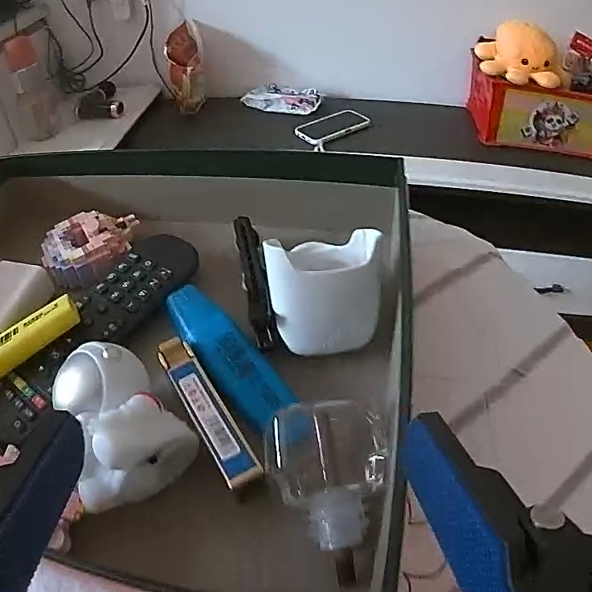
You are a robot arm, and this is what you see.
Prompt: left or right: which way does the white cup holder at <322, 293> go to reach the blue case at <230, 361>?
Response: left

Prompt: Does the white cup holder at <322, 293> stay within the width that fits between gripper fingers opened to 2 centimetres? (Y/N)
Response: N

